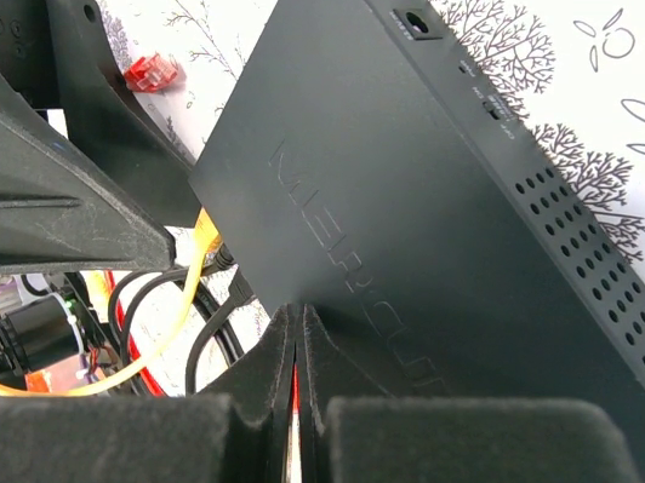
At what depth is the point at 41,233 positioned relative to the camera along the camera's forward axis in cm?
15.7

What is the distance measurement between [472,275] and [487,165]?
0.94 inches

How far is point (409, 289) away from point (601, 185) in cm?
4.8

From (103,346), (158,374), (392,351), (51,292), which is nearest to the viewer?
(392,351)

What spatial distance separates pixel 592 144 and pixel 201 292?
19.9 centimetres

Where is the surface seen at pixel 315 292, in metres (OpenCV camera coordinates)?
(-0.002, 0.015, 0.142)

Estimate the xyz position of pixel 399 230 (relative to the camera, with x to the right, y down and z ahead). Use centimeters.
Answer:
(1.8, -0.3, 11.3)

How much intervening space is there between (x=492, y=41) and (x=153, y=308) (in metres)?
0.267

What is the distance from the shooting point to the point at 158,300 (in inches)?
11.84

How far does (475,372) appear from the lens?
4.34 inches

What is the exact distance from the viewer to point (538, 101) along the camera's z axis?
0.109m

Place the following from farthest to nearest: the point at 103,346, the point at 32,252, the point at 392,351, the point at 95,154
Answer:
the point at 103,346, the point at 95,154, the point at 32,252, the point at 392,351

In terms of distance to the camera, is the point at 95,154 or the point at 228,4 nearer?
the point at 228,4

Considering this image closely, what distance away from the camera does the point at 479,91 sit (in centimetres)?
10.9

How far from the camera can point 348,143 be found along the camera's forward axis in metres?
0.117

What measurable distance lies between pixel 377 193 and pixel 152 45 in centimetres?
15.5

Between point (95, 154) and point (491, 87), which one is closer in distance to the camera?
point (491, 87)

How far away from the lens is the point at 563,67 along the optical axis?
103 millimetres

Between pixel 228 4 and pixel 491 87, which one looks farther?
pixel 228 4

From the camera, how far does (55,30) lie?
19.8 centimetres

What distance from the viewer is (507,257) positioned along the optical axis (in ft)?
0.317

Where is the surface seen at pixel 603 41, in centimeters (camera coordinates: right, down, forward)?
(5.6, -4.0, 9.7)
